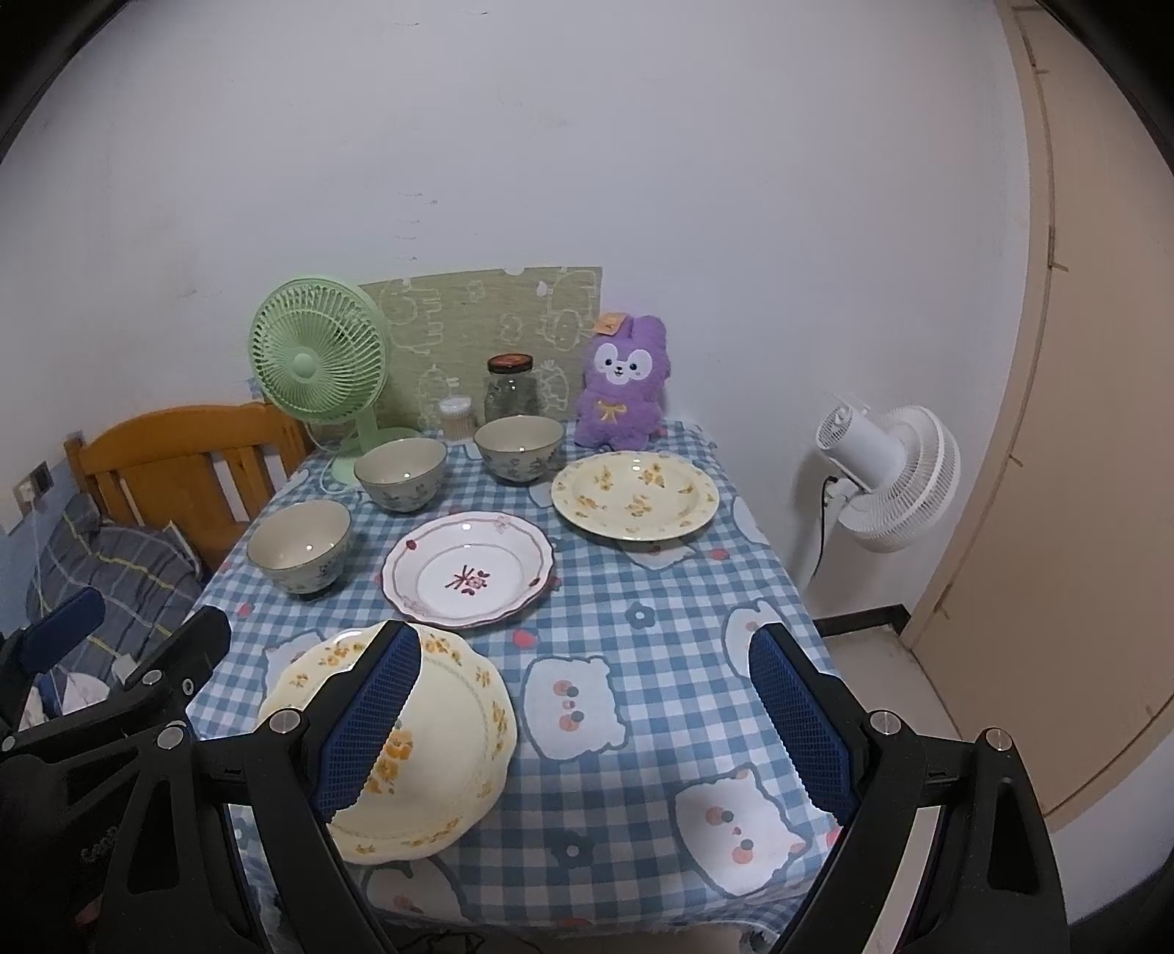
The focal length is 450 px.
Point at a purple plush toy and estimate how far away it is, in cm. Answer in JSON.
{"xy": [625, 365], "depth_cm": 66.2}
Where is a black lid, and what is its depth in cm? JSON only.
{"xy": [511, 362], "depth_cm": 65.7}
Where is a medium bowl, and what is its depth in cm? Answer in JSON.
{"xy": [299, 544], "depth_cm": 44.5}
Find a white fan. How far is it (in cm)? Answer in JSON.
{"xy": [899, 459], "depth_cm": 65.2}
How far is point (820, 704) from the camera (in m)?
0.075
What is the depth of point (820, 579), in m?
1.102
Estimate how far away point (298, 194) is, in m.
0.515
